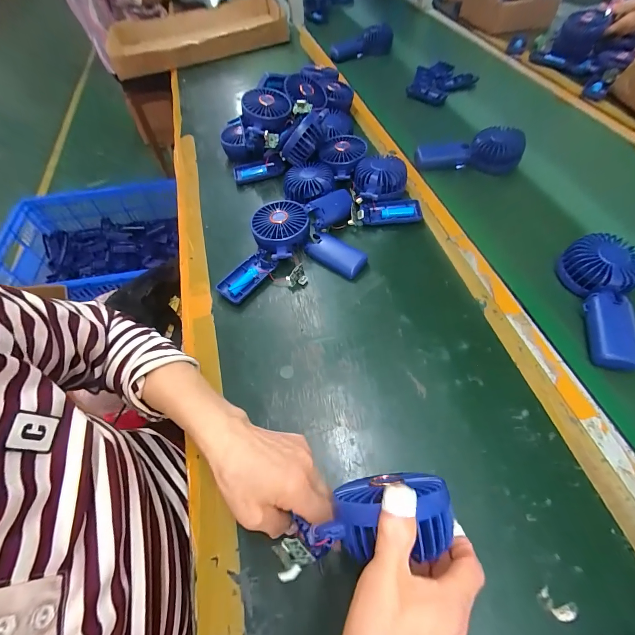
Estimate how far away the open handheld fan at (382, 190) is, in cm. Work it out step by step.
Edge pixels: (350, 212), (422, 213)
Real span: about 11.6 cm
Span in the image = sqrt((422 - 350)^2 + (213 - 212)^2) = 72 px
Focal length: about 320 px
Depth = focal length * real span / span in the image = 320 * 11.6 / 72 = 51.6 cm
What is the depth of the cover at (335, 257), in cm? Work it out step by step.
Edge pixels: (308, 242), (362, 271)
Real span: about 9.0 cm
Span in the image = sqrt((362 - 308)^2 + (271 - 242)^2) = 61 px
Depth = focal length * real span / span in the image = 320 * 9.0 / 61 = 47.2 cm
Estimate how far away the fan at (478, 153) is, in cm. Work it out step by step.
Edge pixels: (415, 150), (525, 150)
Real span: about 19.8 cm
Span in the image = 525 - 415 = 110 px
Depth = focal length * real span / span in the image = 320 * 19.8 / 110 = 57.6 cm
